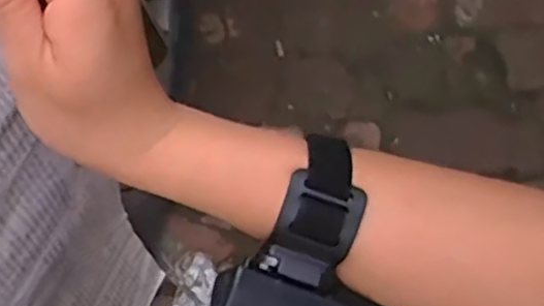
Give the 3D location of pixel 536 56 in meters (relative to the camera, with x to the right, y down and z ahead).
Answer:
(0.433, -0.159, 1.181)

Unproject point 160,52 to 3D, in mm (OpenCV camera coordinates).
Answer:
(-155, -141, 1010)

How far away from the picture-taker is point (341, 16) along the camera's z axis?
3.956ft

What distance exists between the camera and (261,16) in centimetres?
119.9

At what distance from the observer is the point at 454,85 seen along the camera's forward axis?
113.4 centimetres

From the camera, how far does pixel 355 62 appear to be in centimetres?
116.3

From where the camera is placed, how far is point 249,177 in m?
0.33

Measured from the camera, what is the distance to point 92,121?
1.002 feet

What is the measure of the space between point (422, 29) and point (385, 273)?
3.022 ft

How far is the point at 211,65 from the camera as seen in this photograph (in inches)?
46.21

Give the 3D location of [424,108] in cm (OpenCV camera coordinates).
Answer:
(24.0, -7.1, 113.8)

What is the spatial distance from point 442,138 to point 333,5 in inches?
11.55

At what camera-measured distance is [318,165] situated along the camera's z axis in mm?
333

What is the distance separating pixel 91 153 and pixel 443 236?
158 mm

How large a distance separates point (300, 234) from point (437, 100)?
85.5 cm

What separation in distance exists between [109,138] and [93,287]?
0.23 meters

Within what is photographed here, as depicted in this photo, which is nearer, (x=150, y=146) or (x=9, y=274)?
(x=150, y=146)

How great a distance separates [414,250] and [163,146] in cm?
12.0

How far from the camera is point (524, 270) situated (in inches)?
12.61
